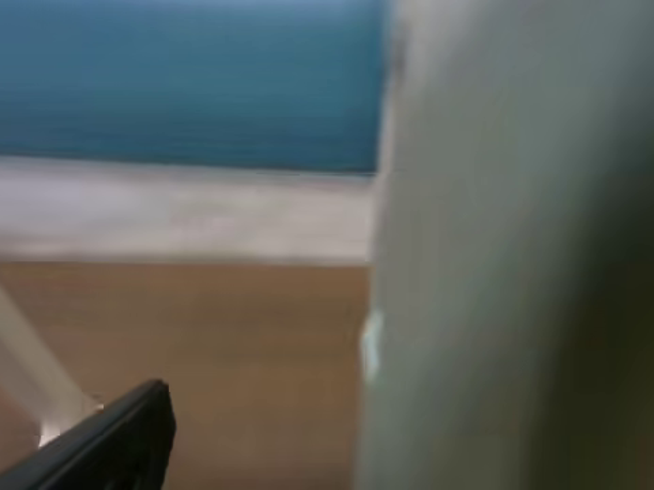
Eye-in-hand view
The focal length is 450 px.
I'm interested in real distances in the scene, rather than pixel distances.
Next, the distance between the spot at pixel [162, 208] and the spot at pixel [266, 358]. ~0.160 m
camera to the spot at pixel [135, 202] distance pls ~0.372 m
Which one is less deep in the scene, the spot at pixel [344, 276] or the spot at pixel [89, 345]? the spot at pixel [89, 345]
What's the distance from my viewpoint to the spot at pixel [266, 358]? ~0.304 m
the depth at the spot at pixel [299, 274]? ~0.386 m
